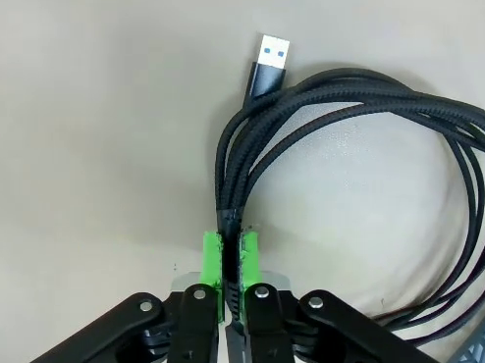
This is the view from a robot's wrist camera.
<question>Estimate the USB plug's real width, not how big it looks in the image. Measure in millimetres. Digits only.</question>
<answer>14</answer>
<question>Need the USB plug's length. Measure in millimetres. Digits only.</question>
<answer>26</answer>
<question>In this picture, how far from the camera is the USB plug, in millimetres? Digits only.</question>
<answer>143</answer>
